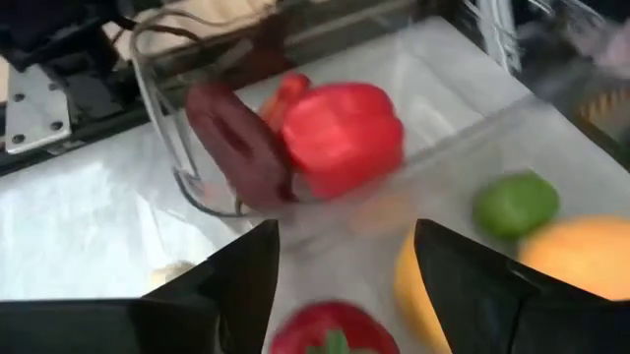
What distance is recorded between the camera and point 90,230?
244 mm

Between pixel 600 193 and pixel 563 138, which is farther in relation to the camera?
pixel 563 138

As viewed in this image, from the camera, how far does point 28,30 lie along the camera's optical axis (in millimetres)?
200

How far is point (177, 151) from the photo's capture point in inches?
11.01

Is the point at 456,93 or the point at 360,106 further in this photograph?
the point at 456,93

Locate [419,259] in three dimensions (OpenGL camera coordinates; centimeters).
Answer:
(3.3, -2.5, -10.2)

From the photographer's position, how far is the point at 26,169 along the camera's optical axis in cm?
27.6

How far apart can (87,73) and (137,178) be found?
0.09 meters

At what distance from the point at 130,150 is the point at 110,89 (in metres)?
0.05

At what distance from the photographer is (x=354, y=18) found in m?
0.35

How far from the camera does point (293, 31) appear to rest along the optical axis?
32.3 cm

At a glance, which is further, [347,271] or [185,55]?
[185,55]

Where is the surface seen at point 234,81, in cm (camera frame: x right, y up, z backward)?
(-8.0, 9.6, -30.7)

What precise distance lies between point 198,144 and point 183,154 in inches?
0.62

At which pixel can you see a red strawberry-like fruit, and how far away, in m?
[330, 330], 0.142 m

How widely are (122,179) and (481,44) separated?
14.63 inches

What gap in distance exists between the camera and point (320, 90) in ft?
0.67

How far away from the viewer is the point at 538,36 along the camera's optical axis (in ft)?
0.98
